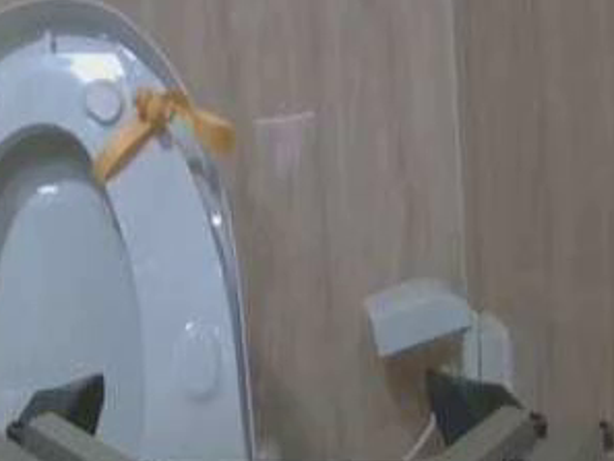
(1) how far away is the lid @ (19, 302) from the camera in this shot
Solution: 63.0 centimeters
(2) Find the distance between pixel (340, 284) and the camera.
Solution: 94.3 centimeters
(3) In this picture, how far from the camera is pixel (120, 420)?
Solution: 61.9 centimeters
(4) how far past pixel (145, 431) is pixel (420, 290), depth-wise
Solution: 31.9 centimeters
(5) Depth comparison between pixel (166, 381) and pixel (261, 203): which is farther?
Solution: Pixel (261, 203)
